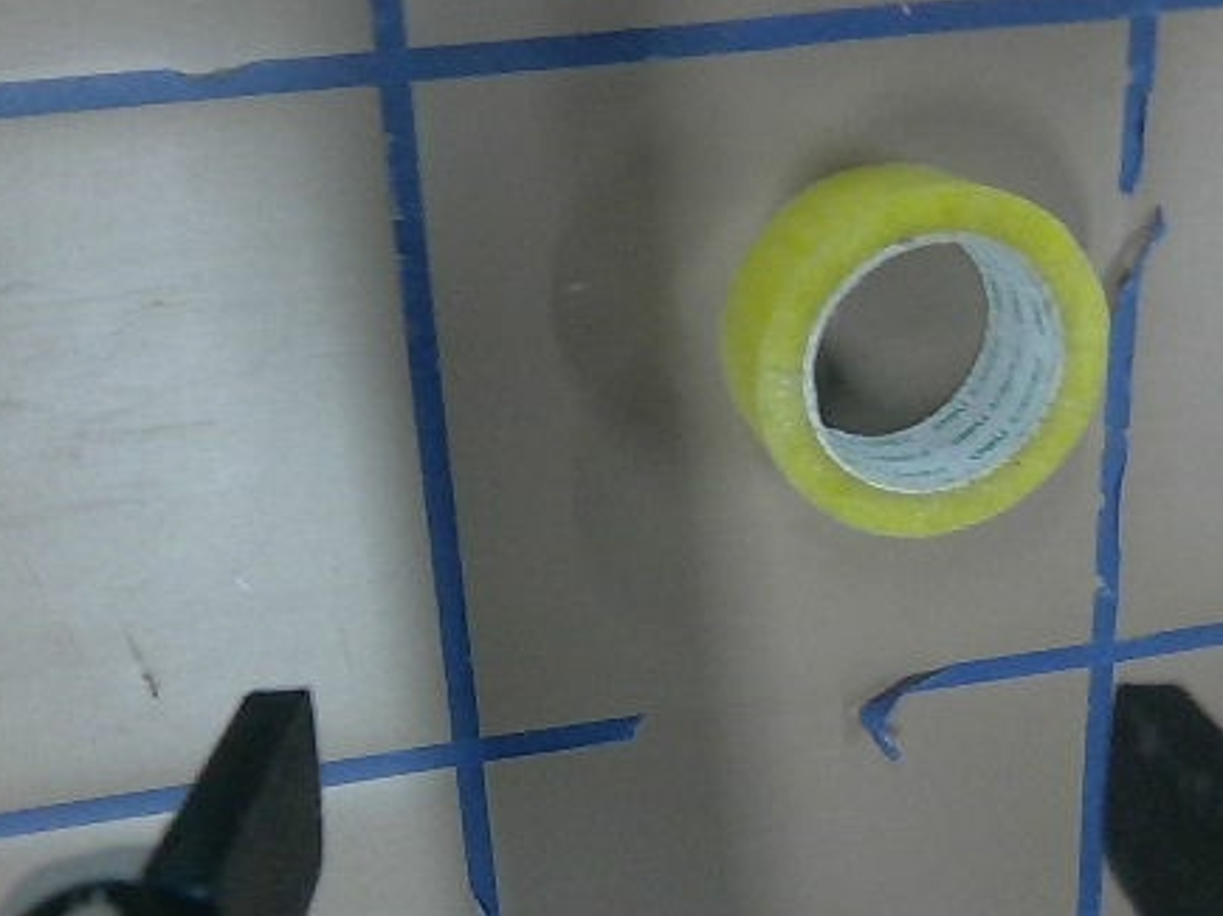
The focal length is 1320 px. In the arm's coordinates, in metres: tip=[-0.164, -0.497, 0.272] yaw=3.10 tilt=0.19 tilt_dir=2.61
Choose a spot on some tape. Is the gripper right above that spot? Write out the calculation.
Tape: at (939, 474)
Where the gripper would land: (528, 278)
Gap right in the picture ≈ 0.124 m
Gap up in the picture ≈ -0.062 m
Picture right, in the arm's axes = (cos(yaw), sin(yaw)) = (cos(3.10), sin(3.10)) = (-0.999, 0.042)
Picture up, in the arm's axes = (-sin(yaw), cos(yaw)) = (-0.042, -0.999)
Move = gap right * picture right + gap up * picture up = 0.124 * (-0.999, 0.042) + (-0.062) * (-0.042, -0.999) = (-0.121, 0.067) m
New position = tip + move = (-0.164, -0.497) + (-0.121, 0.067) = (-0.285, -0.430) m
Length of the move = sqrt((-0.121)^2 + 0.067^2) = 0.138 m
Lined up (within 0.02 m)? 0.138 >= 0.02, so no
